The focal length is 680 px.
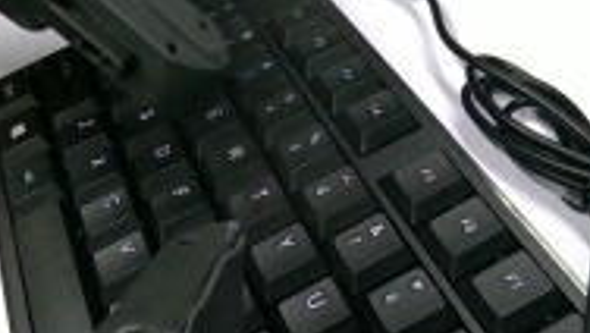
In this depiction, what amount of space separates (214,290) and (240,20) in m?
0.17

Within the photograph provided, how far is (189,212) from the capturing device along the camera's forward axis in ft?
0.62

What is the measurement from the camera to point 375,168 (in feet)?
0.61

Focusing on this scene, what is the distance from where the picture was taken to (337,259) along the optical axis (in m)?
0.17

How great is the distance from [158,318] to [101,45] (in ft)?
0.40

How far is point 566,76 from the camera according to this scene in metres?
0.21

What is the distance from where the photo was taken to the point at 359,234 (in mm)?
167

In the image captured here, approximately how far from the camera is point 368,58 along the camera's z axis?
0.705 feet

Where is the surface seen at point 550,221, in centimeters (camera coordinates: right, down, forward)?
(7.0, 1.5, 18.1)

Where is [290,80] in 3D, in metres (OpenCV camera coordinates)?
(-0.001, -0.026, 0.215)

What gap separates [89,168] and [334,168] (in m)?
0.08

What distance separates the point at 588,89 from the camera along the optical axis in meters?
0.21

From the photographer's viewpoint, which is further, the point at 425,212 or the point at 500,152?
the point at 500,152

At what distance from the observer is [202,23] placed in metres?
0.19

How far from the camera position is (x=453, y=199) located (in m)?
0.17

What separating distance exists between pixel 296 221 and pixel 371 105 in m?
0.04

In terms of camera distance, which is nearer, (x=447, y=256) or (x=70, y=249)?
(x=447, y=256)

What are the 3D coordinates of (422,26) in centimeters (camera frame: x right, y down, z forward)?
(4.7, -5.0, 24.8)

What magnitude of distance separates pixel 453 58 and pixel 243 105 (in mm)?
75

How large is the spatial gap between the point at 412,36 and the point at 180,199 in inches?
4.22

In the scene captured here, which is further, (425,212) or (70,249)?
(70,249)
